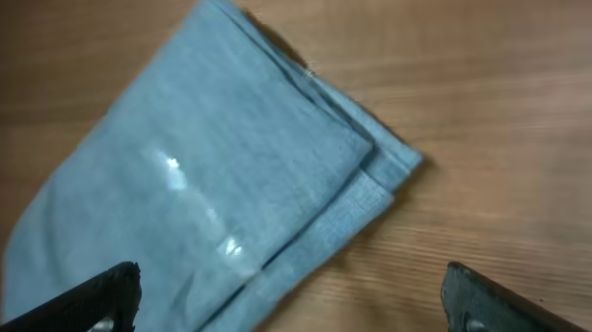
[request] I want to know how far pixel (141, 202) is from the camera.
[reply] 20.1 centimetres
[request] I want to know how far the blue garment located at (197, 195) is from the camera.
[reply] 19.1 centimetres
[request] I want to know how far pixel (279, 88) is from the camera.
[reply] 17.5 centimetres
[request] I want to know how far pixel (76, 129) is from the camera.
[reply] 28.4 centimetres
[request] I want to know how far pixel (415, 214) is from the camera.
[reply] 19.1 centimetres
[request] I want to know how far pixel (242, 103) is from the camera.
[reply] 18.3 centimetres
